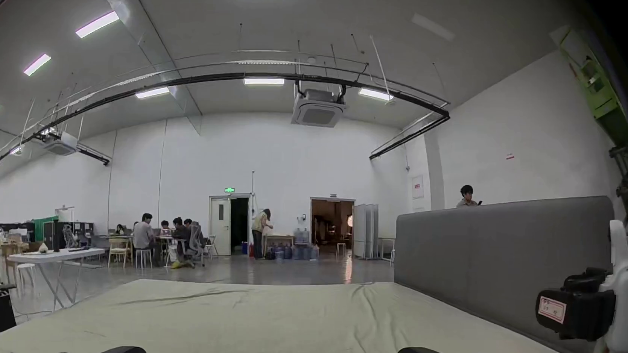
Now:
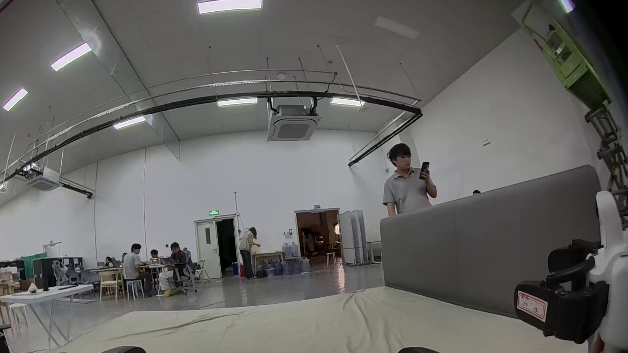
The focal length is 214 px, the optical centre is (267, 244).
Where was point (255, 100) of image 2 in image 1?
[283, 82]
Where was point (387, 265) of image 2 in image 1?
[398, 261]
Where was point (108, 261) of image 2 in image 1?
[120, 228]
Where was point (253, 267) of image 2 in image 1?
[262, 248]
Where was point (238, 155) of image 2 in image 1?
[260, 135]
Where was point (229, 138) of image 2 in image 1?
[252, 117]
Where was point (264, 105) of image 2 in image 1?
[291, 87]
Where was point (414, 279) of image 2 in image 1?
[424, 279]
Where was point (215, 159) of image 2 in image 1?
[235, 136]
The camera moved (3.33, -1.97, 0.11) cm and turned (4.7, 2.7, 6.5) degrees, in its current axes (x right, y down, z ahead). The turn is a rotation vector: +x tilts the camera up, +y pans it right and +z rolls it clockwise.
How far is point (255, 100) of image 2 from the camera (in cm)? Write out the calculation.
Same point in image 1: (283, 82)
Lens distortion: too large to triangulate
Depth: about 555.1 cm
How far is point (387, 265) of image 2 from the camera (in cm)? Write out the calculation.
Same point in image 1: (398, 261)
Lens distortion: too large to triangulate
Depth: about 139.6 cm
